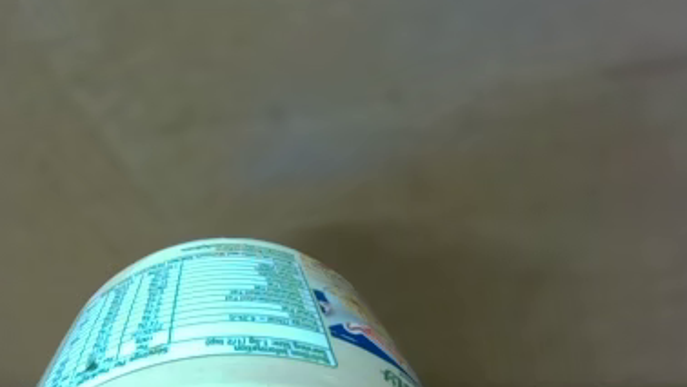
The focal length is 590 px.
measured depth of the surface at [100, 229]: 181 mm
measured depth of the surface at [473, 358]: 213 mm
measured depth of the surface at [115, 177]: 164 mm
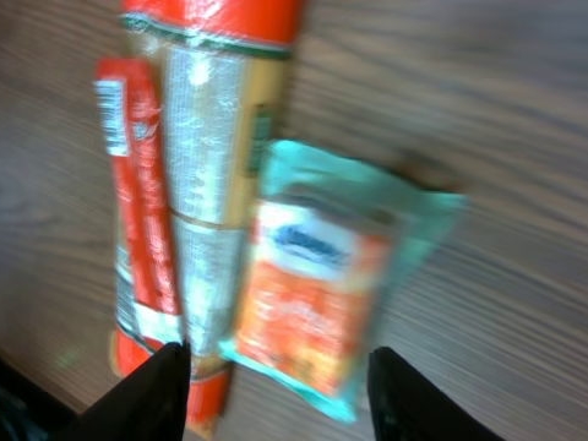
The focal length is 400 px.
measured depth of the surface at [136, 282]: 208 mm
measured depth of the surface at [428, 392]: 69 mm
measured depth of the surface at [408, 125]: 169 mm
